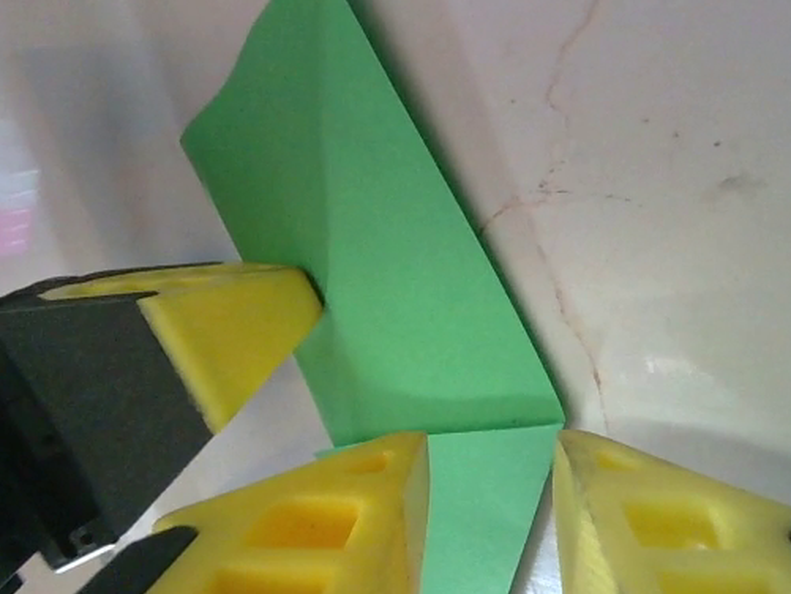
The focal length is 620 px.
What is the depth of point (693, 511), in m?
0.071
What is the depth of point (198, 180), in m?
0.187
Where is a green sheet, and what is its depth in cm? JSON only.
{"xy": [308, 154], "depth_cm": 14.2}
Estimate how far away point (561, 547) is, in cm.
9.0
